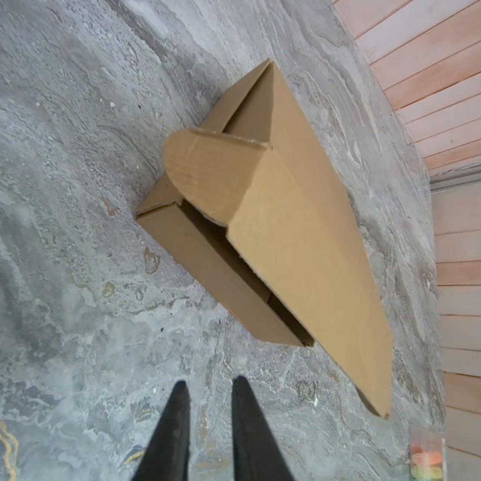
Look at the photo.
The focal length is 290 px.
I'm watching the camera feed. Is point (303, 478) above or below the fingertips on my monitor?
below
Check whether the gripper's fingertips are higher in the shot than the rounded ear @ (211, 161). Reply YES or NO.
NO
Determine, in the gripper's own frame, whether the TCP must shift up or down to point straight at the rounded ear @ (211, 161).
up
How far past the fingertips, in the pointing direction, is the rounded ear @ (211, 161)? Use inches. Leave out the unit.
2
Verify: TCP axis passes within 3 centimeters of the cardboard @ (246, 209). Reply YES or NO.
NO
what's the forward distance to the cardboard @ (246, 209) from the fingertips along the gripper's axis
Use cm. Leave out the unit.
4
